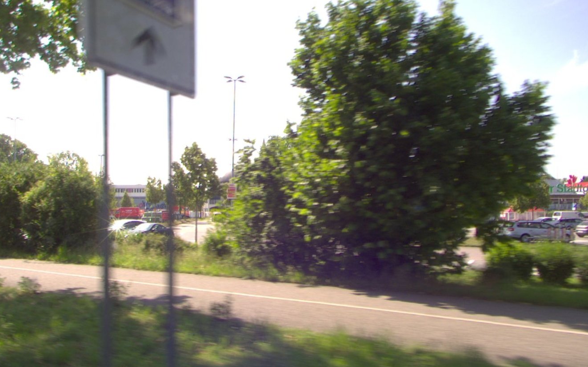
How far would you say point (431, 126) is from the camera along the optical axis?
32.2 ft

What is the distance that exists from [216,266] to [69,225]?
24.2 ft

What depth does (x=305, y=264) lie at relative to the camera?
427 inches

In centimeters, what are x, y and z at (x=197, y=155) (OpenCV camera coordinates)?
(-521, -142, 2319)

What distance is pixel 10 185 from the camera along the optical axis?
17.0 meters

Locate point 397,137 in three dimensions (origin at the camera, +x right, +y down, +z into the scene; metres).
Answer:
(2.12, -0.89, 9.41)

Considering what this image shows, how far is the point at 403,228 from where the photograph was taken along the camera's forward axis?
352 inches

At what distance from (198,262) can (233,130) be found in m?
24.5

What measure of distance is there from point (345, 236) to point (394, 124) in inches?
95.1

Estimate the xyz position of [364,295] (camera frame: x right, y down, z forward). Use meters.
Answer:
(1.36, 2.08, 8.48)

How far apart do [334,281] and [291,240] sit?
3089mm

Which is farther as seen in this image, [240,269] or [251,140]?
[251,140]

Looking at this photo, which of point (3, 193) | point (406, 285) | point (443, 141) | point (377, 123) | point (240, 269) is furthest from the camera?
point (3, 193)

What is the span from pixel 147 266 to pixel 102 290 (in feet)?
12.3

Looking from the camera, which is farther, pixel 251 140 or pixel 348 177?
pixel 251 140

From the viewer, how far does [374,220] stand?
366 inches

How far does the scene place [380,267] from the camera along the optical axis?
10.2m

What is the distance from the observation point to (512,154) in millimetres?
8800

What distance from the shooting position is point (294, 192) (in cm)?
1124

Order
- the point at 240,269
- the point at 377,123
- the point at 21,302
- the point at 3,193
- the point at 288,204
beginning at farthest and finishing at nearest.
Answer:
the point at 3,193 > the point at 288,204 > the point at 240,269 > the point at 377,123 > the point at 21,302

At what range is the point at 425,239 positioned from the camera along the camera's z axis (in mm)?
9191

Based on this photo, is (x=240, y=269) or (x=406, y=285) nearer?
(x=406, y=285)

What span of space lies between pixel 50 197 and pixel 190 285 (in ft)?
29.6
